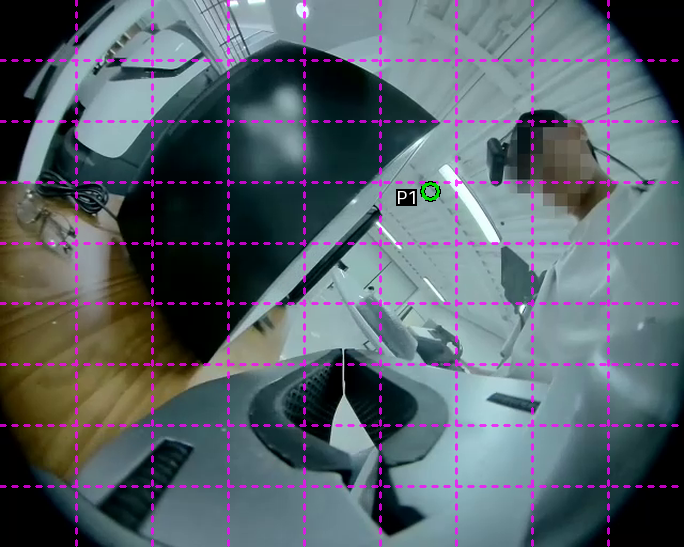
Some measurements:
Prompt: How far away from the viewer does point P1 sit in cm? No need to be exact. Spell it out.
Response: Two hundred seventy-three centimetres

